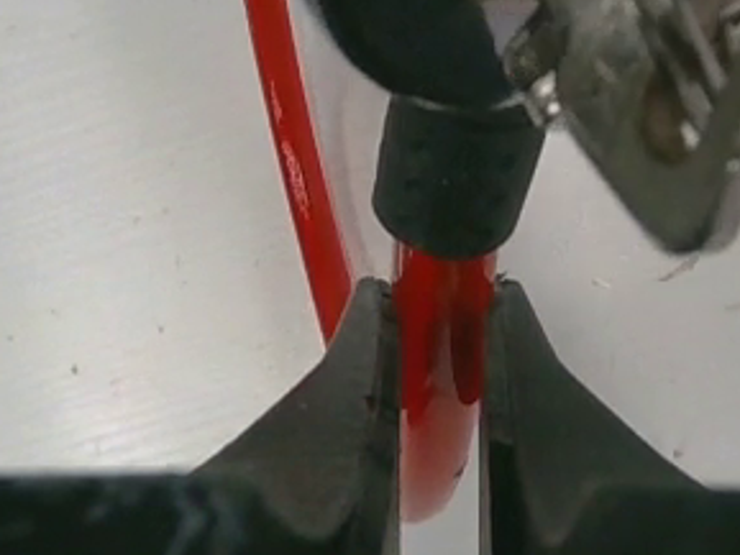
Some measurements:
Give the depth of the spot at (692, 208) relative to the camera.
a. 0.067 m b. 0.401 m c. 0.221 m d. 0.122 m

a.

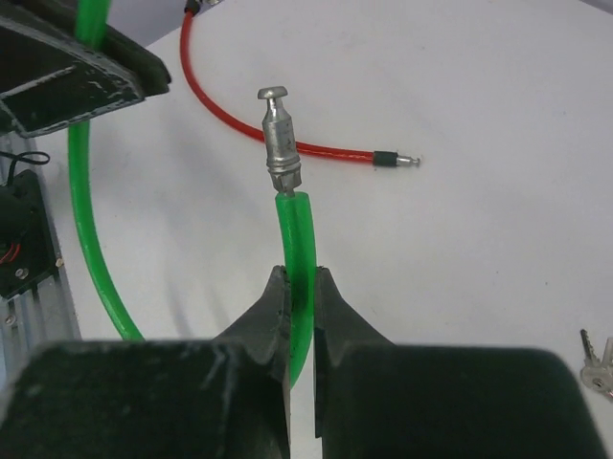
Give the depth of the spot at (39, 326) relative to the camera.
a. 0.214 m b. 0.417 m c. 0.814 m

b.

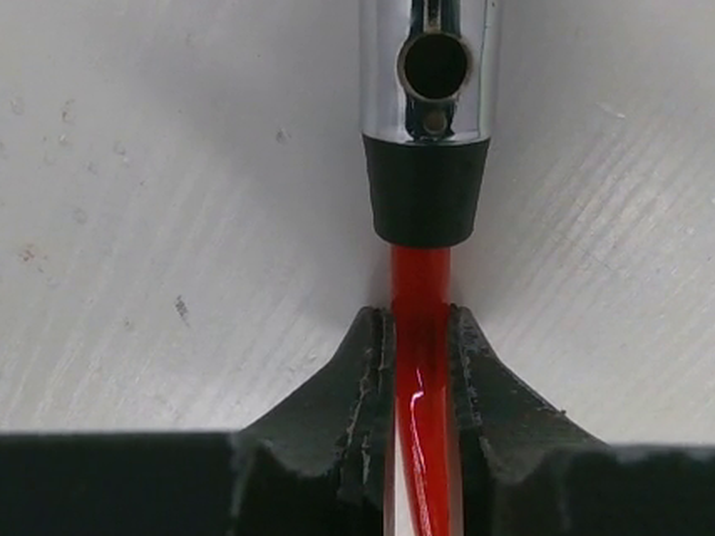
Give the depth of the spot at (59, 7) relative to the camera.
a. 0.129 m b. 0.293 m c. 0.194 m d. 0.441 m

a.

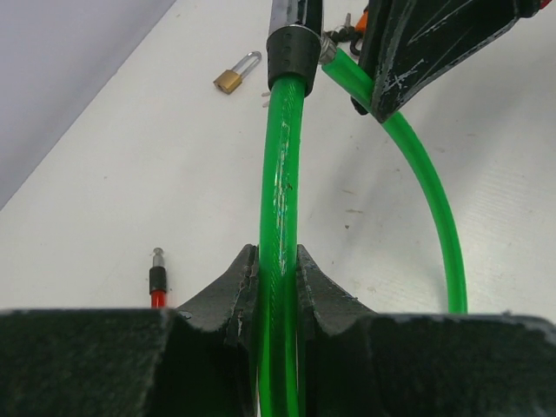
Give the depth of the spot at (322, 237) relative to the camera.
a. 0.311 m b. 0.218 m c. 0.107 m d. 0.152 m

a.

